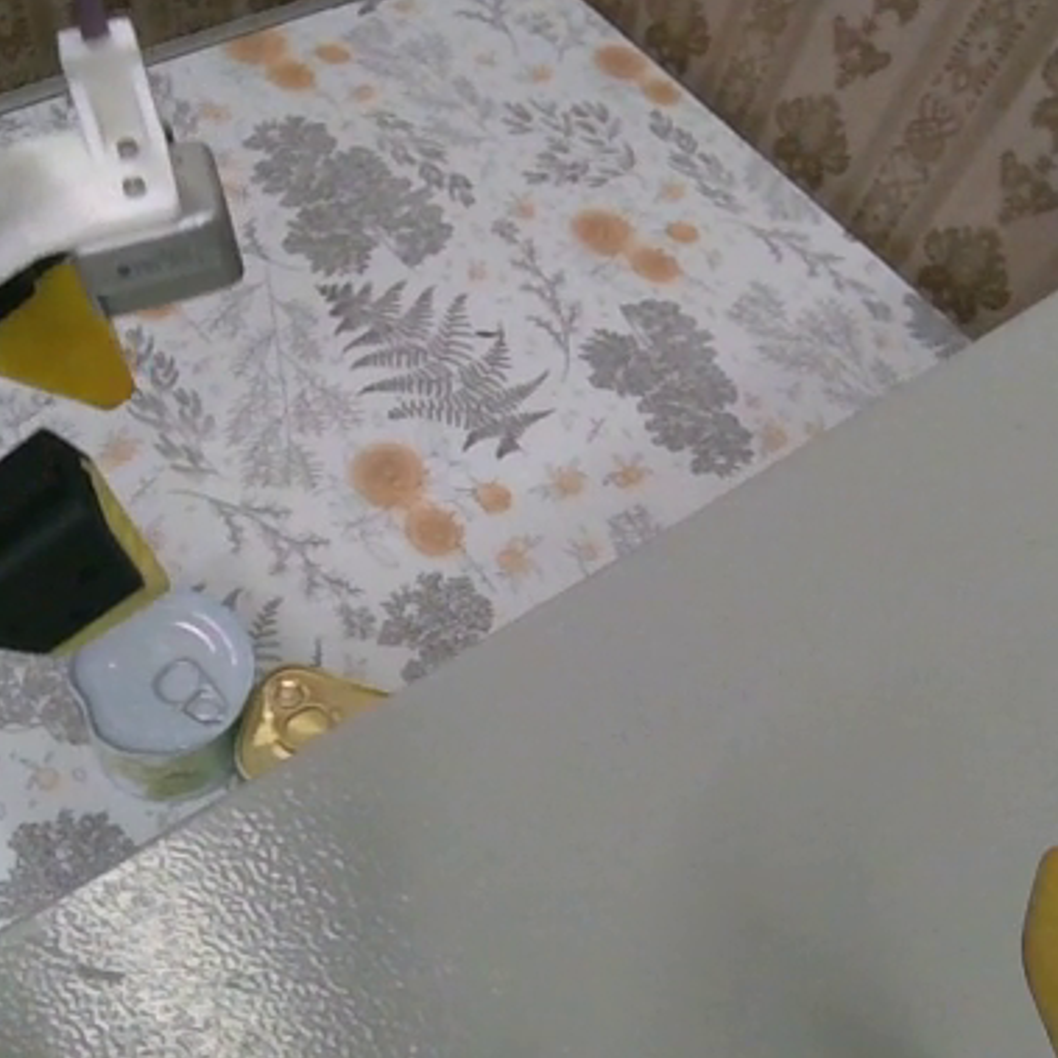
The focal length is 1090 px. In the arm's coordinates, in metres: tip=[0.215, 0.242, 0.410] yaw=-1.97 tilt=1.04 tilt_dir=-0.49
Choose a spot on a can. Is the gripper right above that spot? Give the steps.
Can: at (166, 682)
Where the gripper would land: (427, 995)
Error right in the picture ~ -0.078 m
Error up in the picture ~ 0.162 m
Picture right, in the arm's axes = (cos(yaw), sin(yaw)) = (cos(-1.97), sin(-1.97)) = (-0.389, -0.921)
Picture up, in the arm's axes = (-sin(yaw), cos(yaw)) = (0.921, -0.389)
Move = error right * picture right + error up * picture up = -0.078 * (-0.389, -0.921) + 0.162 * (0.921, -0.389) = (0.180, 0.009) m
New position = tip + move = (0.215, 0.242) + (0.180, 0.009) = (0.395, 0.251) m
Length of the move = sqrt(0.180**2 + 0.009**2) = 0.180 m
Lined up (within 0.02 m)? 0.180 >= 0.02, so no
